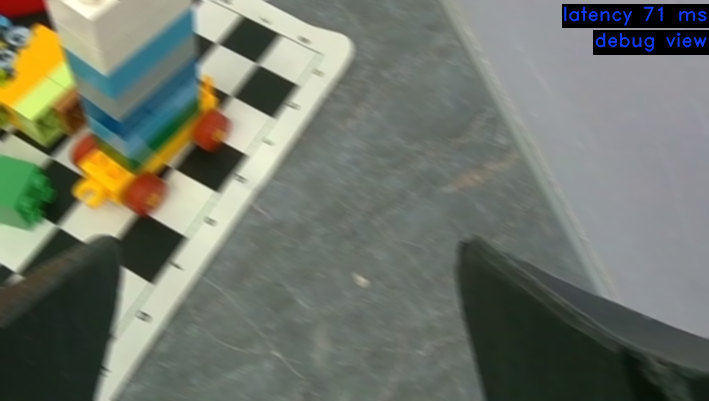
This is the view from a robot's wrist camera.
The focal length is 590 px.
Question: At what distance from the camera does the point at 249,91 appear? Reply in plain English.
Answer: The camera is separated from the point at 249,91 by 432 mm.

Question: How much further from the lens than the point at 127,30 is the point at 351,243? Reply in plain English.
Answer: The point at 351,243 sits deeper in the scene than the point at 127,30, by 129 mm.

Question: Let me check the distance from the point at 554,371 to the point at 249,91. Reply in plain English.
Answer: In the real scene, the point at 554,371 and the point at 249,91 are separated by 367 mm, point to point.

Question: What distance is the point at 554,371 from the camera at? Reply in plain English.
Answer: The distance between the lens and the point at 554,371 is 99 mm.

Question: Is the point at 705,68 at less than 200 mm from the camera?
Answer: No

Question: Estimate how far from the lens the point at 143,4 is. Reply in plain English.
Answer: Seen from the camera, the point at 143,4 lies at a depth of 263 mm.

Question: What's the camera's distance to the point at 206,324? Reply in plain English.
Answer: The point at 206,324 sits 348 mm from the camera.

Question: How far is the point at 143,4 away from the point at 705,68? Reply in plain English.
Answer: The Euclidean distance from the point at 143,4 to the point at 705,68 measures 303 mm.

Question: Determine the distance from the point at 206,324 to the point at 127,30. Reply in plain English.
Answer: The direct distance between the point at 206,324 and the point at 127,30 works out to 177 mm.

